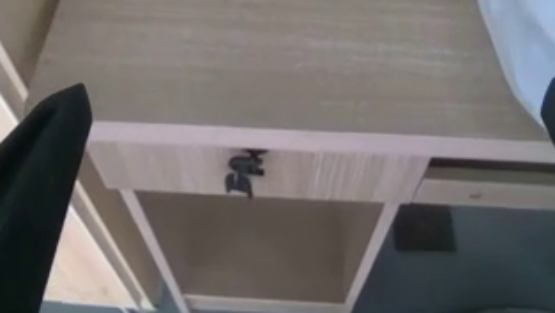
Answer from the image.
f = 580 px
range to point [407, 257] ... 114.0 cm.
range to point [389, 280] ... 111.8 cm.
range to point [336, 241] ... 102.3 cm.
